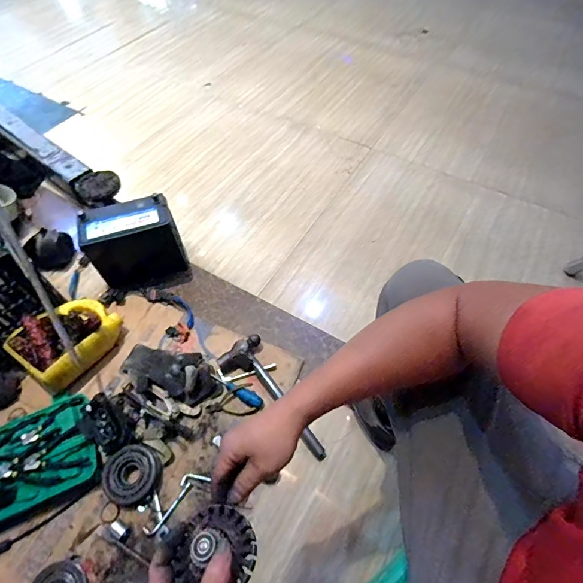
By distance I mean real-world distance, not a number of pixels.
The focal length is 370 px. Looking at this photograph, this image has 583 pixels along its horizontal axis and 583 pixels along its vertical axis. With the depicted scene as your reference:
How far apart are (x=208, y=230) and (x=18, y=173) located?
0.83 metres

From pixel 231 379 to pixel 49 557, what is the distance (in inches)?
19.21

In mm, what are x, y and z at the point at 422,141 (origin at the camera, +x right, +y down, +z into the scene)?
(541, -621, 1529)

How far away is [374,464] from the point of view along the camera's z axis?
820 millimetres

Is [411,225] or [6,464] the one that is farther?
[411,225]

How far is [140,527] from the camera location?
0.76 meters

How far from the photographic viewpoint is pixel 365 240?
1.16 meters

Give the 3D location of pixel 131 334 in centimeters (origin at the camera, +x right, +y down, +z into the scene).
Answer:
(-43.0, 11.5, 99.1)

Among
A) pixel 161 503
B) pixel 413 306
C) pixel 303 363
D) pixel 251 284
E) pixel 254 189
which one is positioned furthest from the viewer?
pixel 254 189

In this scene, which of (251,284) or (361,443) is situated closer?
(361,443)

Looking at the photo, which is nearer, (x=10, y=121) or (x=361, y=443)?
(x=361, y=443)

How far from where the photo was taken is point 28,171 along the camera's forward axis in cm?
142.4

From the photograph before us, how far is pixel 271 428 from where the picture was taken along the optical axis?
39.6 centimetres

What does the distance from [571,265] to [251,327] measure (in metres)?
1.02

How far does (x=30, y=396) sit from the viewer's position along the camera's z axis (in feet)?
3.03

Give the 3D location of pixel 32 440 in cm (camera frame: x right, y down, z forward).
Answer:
(-59.1, 34.0, 84.4)

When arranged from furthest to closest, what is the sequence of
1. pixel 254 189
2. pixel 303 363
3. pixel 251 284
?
pixel 254 189 > pixel 251 284 > pixel 303 363

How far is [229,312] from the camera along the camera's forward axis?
105.2 cm

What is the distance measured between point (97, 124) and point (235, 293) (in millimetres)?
1196

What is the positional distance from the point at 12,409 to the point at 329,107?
5.128 ft

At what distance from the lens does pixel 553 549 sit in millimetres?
321

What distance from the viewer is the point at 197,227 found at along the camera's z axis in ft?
3.96

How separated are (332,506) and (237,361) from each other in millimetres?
378
